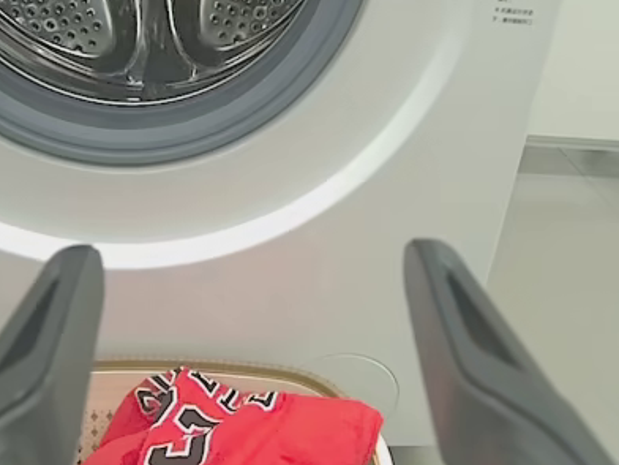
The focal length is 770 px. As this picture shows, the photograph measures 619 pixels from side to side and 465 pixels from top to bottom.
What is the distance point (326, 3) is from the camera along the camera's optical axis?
1.668ft

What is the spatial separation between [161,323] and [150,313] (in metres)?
0.013

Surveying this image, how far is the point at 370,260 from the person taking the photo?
62.4cm

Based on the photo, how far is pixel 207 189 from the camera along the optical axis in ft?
1.844

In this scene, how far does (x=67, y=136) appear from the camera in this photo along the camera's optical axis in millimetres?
530

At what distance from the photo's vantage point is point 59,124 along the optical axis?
1.725ft

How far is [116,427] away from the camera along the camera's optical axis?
57.1 cm

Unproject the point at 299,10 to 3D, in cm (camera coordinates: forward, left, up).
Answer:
(51.1, 0.7, 14.9)

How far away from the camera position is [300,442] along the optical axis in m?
0.522

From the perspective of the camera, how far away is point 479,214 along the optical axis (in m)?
0.599

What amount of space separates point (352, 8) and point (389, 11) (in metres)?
0.025

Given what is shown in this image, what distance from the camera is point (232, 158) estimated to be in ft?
1.824

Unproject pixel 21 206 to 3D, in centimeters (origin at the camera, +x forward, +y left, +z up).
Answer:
(54.4, 21.0, 1.9)

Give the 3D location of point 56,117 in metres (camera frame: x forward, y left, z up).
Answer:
(0.525, 0.178, 0.080)

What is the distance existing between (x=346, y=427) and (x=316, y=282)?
135 mm

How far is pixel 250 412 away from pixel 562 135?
0.954 metres

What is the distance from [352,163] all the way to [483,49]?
120mm

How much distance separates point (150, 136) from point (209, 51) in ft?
0.246
